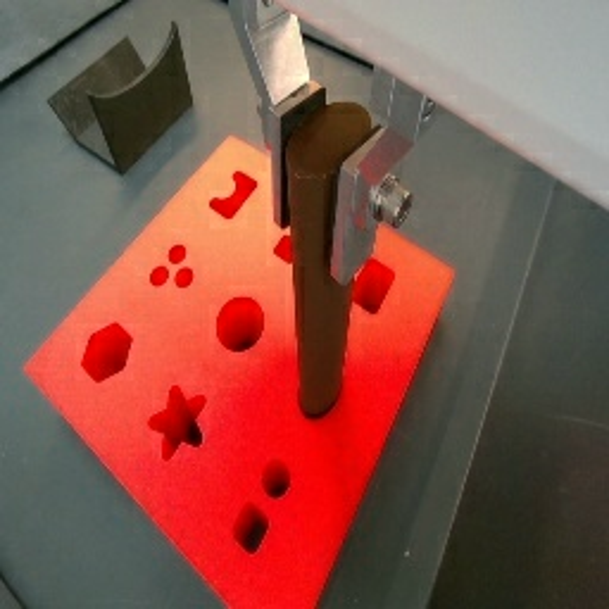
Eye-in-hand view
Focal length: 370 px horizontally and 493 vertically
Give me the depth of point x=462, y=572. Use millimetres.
Point x=462, y=572 sits about 224 millimetres away.
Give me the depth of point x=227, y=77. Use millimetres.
Point x=227, y=77 sits about 488 millimetres away.
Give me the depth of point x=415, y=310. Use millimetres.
Point x=415, y=310 sits about 272 millimetres away.
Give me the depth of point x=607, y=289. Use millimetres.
Point x=607, y=289 sits about 234 millimetres away.
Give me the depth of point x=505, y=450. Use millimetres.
Point x=505, y=450 sits about 246 millimetres away.
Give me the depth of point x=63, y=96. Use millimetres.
Point x=63, y=96 sits about 422 millimetres away.
